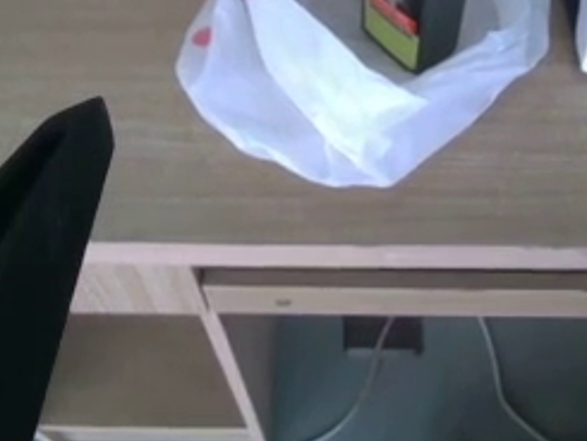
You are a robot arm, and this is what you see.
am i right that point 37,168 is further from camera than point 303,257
no
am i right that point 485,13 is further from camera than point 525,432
no
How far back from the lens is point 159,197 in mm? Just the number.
467
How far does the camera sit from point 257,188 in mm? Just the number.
469
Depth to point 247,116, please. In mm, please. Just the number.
444
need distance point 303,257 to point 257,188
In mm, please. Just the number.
49
